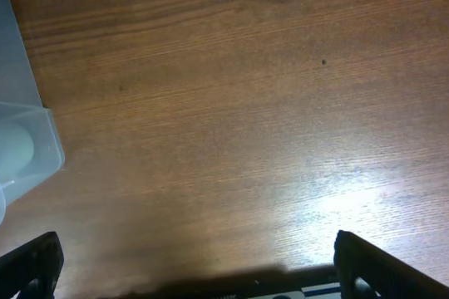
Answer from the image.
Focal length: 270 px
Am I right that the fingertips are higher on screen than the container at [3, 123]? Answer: No.
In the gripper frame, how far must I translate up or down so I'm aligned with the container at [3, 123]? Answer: Down 2.0 centimeters.
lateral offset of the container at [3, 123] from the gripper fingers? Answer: Left 19.7 centimeters.
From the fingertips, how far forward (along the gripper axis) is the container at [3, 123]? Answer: 19.1 centimeters.
